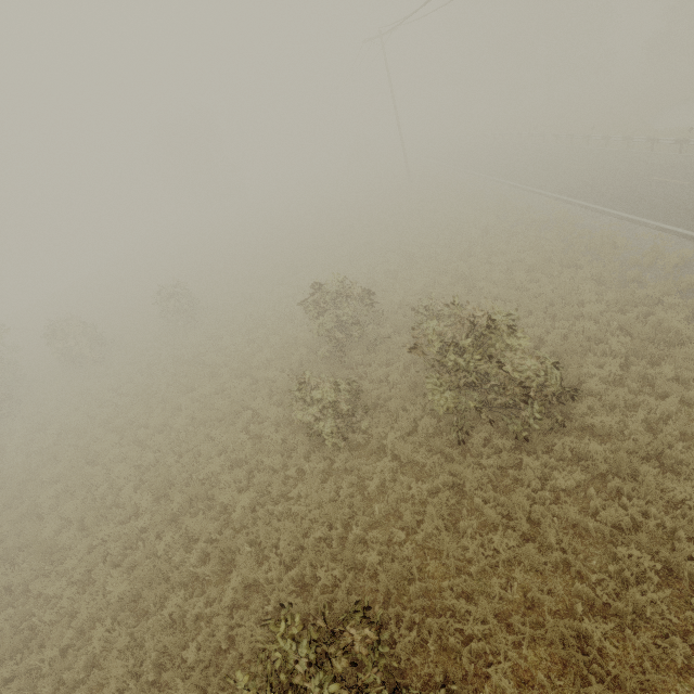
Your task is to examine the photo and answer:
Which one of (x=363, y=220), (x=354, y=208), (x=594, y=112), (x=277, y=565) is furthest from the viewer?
(x=594, y=112)

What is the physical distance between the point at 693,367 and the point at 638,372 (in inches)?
44.1

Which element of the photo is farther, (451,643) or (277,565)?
(277,565)

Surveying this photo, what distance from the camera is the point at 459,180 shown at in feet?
101

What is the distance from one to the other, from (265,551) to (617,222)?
65.1 feet

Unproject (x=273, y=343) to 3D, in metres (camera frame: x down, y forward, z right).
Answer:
(-0.18, 16.67, -3.52)

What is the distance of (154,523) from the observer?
31.7ft

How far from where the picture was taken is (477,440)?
890cm

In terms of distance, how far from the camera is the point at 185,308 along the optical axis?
21281 mm

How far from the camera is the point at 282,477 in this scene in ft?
33.8

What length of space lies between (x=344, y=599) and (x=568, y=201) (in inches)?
882

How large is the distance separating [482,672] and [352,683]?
2.23 m

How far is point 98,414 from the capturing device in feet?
53.9

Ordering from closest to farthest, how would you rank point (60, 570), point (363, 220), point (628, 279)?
point (60, 570) < point (628, 279) < point (363, 220)

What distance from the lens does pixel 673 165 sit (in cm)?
1902

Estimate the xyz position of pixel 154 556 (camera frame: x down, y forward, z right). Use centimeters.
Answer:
(557, 921, -511)

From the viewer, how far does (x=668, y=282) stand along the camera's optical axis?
11141 mm

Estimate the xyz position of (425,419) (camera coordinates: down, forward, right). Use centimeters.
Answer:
(205, 986, 223)

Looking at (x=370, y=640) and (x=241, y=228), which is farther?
(x=241, y=228)

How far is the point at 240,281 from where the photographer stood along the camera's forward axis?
25047 millimetres

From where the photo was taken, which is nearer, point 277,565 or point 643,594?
point 643,594

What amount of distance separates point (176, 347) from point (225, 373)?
6.43m
